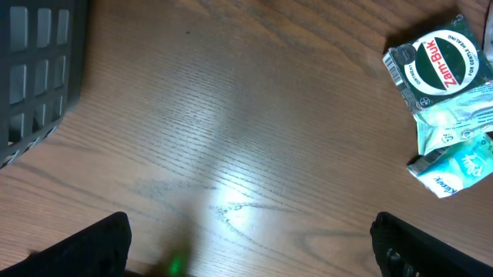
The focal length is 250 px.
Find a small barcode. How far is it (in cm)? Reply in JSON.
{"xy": [387, 58], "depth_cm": 23.0}
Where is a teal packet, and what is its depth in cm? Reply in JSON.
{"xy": [456, 165], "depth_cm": 25.3}
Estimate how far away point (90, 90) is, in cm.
26.1
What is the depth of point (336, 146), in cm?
28.1
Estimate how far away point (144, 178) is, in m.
0.302
